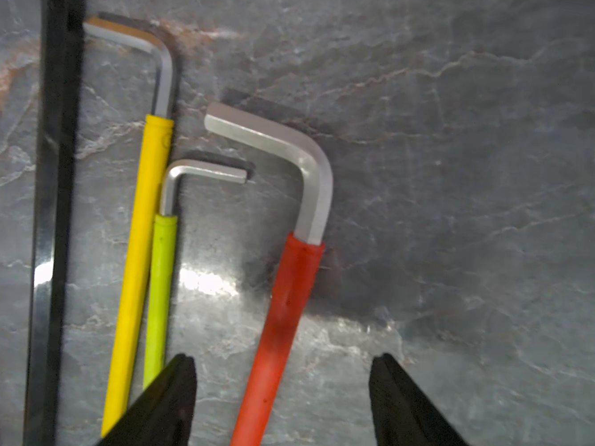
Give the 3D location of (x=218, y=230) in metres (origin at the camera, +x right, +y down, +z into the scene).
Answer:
(-0.033, 0.002, 0.120)

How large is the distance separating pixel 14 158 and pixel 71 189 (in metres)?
0.027

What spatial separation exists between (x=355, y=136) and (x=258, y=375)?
0.307ft

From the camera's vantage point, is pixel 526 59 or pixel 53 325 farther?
pixel 53 325

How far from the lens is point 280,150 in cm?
10.5

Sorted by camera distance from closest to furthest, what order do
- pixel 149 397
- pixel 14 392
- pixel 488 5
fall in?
pixel 149 397
pixel 488 5
pixel 14 392

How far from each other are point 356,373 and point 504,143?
10.0 centimetres

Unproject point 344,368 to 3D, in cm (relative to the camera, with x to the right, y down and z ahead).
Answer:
(1.9, 5.7, 13.1)

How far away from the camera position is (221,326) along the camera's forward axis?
0.425 feet

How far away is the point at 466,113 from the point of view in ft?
0.347

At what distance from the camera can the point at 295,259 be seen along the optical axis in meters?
0.109

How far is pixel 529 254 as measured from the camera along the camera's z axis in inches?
4.59

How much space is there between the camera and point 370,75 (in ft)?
0.341

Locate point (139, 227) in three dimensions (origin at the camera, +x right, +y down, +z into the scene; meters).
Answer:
(-0.062, 0.002, 0.114)

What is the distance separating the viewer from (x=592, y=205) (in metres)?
0.112

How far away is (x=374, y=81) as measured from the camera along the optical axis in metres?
0.104

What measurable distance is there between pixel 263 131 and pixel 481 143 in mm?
76

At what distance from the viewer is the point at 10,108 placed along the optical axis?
112mm

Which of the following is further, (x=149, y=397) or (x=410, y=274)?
(x=410, y=274)

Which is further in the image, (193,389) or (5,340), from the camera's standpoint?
(5,340)

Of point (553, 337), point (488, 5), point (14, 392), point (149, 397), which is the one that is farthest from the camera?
point (14, 392)

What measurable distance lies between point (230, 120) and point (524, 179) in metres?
0.106

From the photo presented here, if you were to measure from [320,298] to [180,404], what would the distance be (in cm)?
6.1
